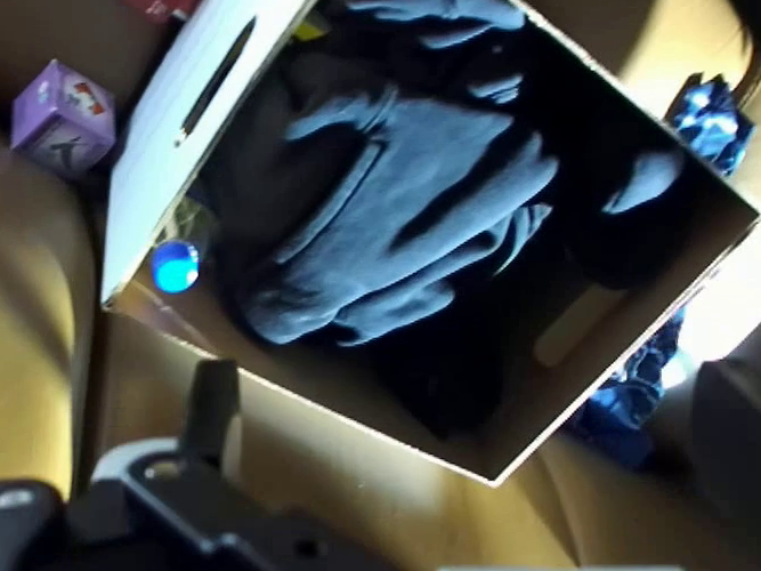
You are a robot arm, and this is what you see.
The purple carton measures 0.09 meters across.
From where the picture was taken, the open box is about 0.60 meters away.
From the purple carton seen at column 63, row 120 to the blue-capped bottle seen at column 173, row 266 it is 0.19 meters.
